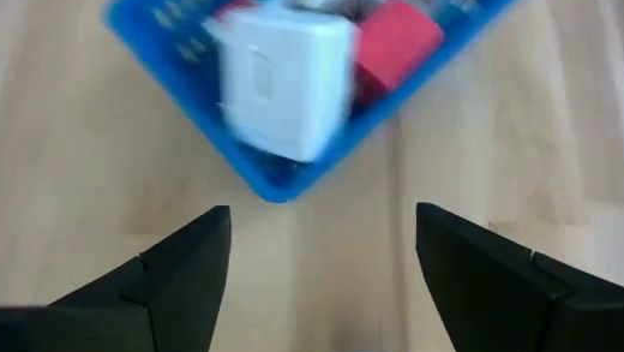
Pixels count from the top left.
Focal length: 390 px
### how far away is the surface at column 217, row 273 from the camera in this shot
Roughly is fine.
~0.09 meters

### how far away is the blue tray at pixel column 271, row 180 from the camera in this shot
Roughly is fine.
~0.13 meters

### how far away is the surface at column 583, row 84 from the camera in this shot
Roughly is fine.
~0.19 meters

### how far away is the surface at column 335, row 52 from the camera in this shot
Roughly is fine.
~0.12 meters

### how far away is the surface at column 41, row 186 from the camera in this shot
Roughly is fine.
~0.19 meters

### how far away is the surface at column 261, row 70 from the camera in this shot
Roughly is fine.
~0.12 meters

